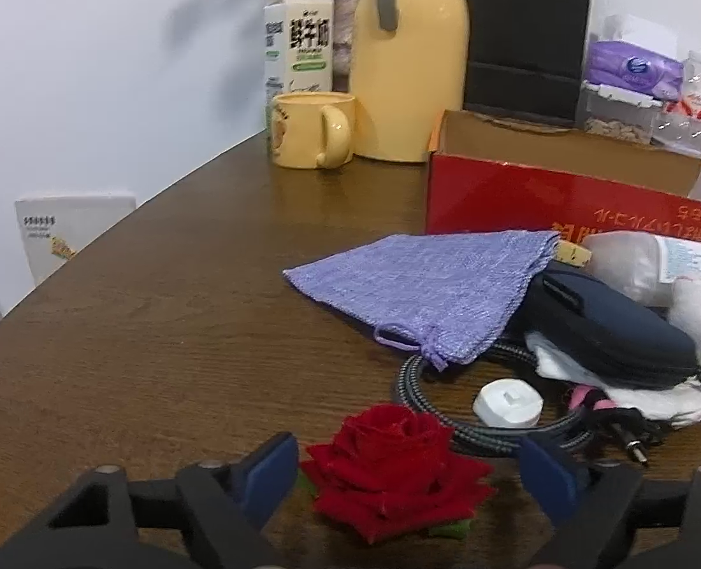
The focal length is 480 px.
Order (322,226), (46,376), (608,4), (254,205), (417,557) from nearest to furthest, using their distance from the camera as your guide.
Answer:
(417,557) → (46,376) → (322,226) → (254,205) → (608,4)

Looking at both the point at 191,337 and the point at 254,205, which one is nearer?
the point at 191,337

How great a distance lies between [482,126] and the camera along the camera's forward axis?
493mm

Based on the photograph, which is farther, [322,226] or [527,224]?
[322,226]

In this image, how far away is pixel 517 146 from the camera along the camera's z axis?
49.6cm

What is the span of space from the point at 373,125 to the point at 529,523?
47.4 centimetres

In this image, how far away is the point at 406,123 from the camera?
522 millimetres

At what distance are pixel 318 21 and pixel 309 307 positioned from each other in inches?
18.64

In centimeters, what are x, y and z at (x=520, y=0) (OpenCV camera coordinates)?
(22.0, -40.2, 54.5)

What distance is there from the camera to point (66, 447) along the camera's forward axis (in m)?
0.17

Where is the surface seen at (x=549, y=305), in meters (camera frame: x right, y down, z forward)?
(0.086, 0.008, 0.194)

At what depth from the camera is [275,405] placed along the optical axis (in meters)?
0.20

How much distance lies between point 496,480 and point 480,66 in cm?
59.6

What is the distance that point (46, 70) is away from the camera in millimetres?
836

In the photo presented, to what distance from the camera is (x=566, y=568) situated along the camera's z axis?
56 millimetres

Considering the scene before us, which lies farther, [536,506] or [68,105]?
[68,105]

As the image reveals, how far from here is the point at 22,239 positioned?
1.06 m

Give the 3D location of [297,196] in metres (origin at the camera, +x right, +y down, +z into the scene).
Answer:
(-0.050, -0.082, 0.438)

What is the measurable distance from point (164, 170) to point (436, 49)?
2.062 ft

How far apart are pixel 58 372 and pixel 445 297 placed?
0.21m

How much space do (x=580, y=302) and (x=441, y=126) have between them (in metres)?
0.27

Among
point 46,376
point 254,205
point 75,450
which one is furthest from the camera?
point 254,205

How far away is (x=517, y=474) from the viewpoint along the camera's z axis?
6.47 inches
